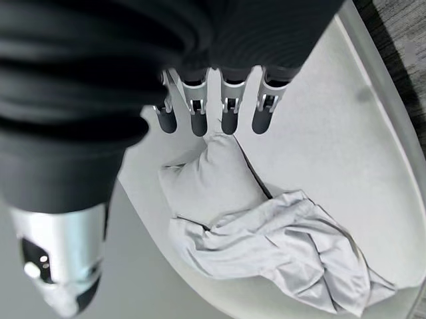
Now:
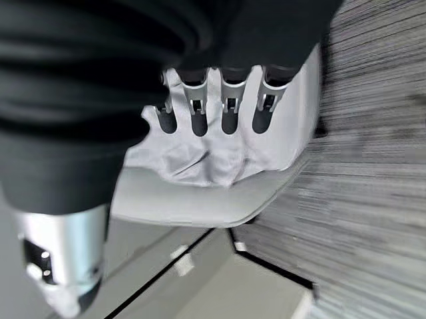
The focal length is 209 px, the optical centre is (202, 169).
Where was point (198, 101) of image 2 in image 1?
on the gripper
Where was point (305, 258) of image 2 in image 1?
out of view
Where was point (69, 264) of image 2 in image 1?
on the gripper
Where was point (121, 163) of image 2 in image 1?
on the gripper
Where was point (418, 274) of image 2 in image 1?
out of view
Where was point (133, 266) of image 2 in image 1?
out of view
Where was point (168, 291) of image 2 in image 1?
out of view
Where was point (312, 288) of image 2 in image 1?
out of view
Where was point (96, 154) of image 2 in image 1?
on the gripper
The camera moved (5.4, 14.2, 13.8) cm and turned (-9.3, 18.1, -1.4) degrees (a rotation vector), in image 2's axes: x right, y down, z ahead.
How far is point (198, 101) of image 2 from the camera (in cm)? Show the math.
Match in image 1: it moves with the camera, so can't triangulate
Estimated depth ≈ 15.0 cm
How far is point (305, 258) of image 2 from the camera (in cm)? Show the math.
Match in image 1: out of view, so can't triangulate
Estimated depth ≈ 103.9 cm
